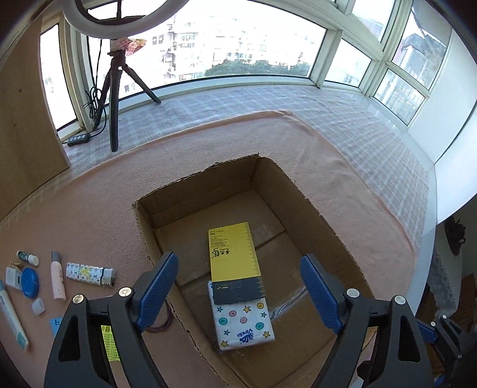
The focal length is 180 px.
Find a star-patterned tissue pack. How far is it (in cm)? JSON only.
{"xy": [243, 322], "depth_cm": 14.6}
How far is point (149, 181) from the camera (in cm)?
25.6
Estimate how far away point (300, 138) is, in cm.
37.8
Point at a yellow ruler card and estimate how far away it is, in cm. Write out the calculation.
Location: (234, 261)
Edge pixels: (210, 269), (257, 259)
Apparent size = sqrt((257 - 210)^2 + (269 - 259)^2) = 48 px
Actual size ≈ 5.0 cm
Distance = focal length * actual size / apparent size = 180 * 5.0 / 48 = 18.8 cm
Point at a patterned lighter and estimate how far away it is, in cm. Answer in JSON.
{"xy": [89, 273], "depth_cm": 15.7}
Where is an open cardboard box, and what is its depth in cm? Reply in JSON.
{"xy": [310, 209], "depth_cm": 19.8}
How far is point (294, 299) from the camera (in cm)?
19.1
